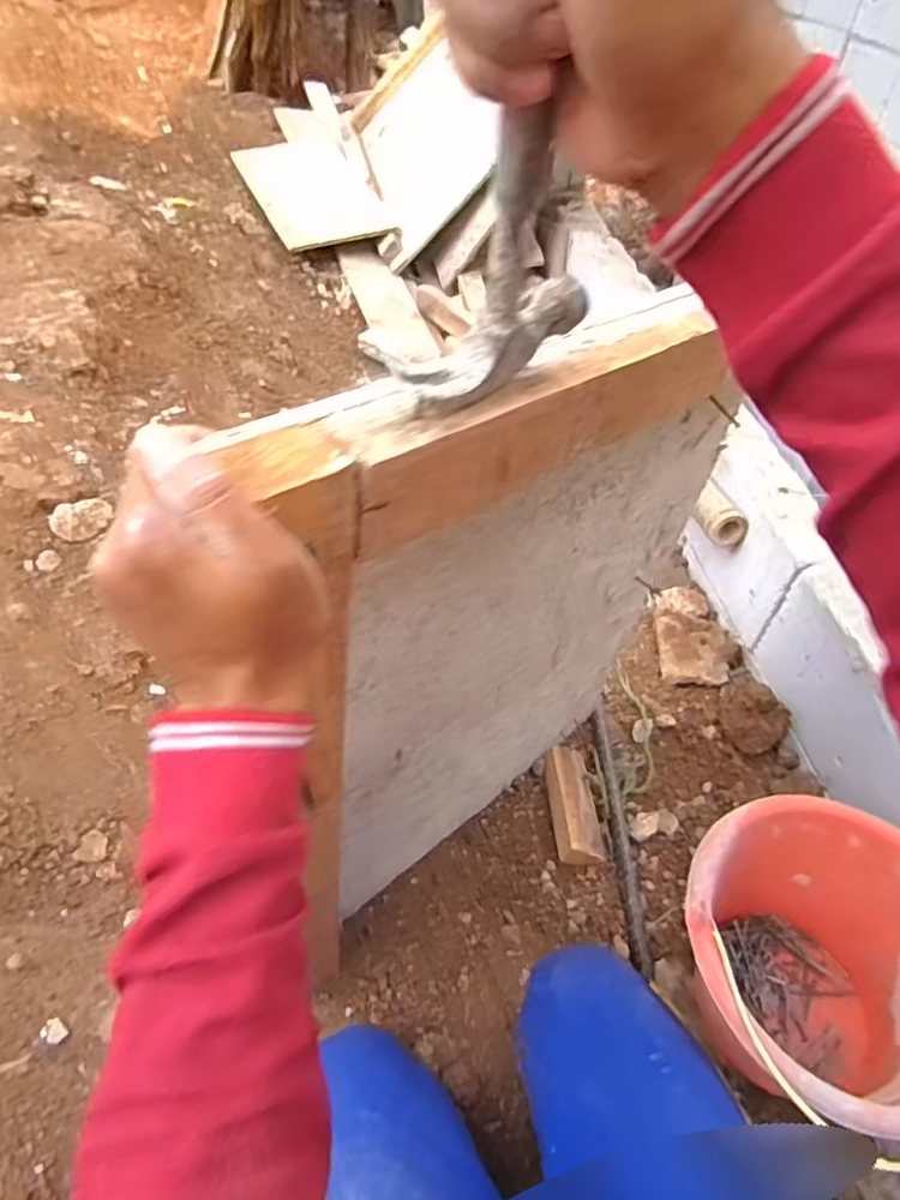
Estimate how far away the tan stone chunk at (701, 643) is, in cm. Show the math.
Endpoints: (694, 588), (694, 685)
Actual size ≈ 16.3 cm
Apparent size = 685 - 588 = 97 px
Focal length ≈ 690 px
Distance from the camera = focal length · actual size / apparent size = 690 · 16.3 / 97 = 115.9 cm
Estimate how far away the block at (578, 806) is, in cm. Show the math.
Endpoints: (560, 746), (583, 866)
Actual size ≈ 16.2 cm
Apparent size = √((583 - 560)² + (866 - 746)²) = 122 px
Distance from the camera = focal length · actual size / apparent size = 690 · 16.2 / 122 = 91.6 cm
